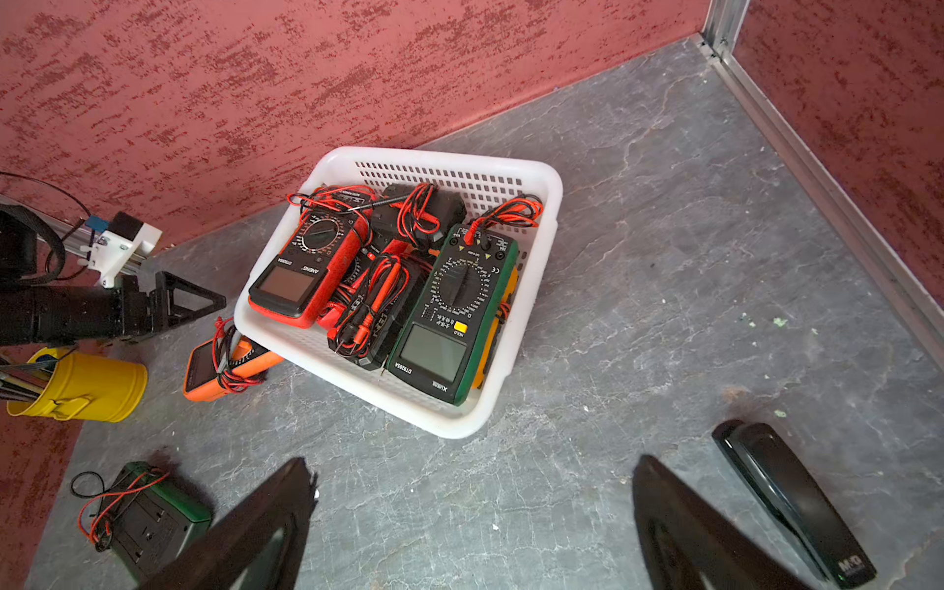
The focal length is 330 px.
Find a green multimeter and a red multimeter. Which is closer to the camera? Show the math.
Green multimeter: pixel (444, 340), depth ≈ 32.9 cm
Red multimeter: pixel (296, 283), depth ≈ 38.0 cm
Comparison: 32.9 < 38.0
Answer: green multimeter
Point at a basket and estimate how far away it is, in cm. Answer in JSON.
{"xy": [486, 179], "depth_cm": 38.1}
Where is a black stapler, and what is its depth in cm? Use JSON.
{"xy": [758, 453], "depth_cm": 24.6}
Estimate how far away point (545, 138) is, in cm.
48.9
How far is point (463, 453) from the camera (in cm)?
35.8
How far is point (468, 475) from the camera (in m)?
0.348
